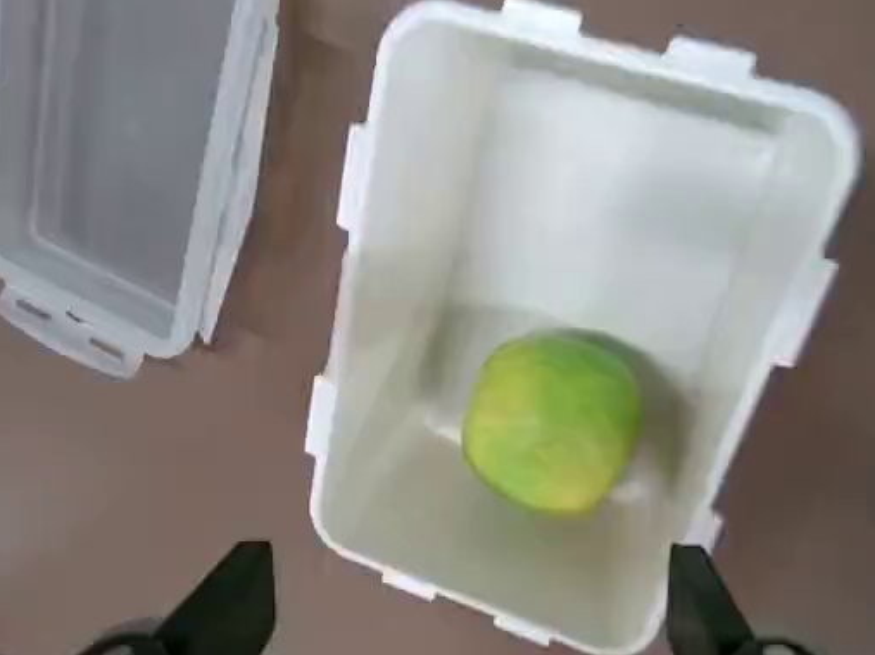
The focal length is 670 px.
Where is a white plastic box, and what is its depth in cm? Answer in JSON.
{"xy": [544, 176], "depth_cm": 31.3}
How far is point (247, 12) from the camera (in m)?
0.294
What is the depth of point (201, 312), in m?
0.355
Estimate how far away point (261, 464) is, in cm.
41.4
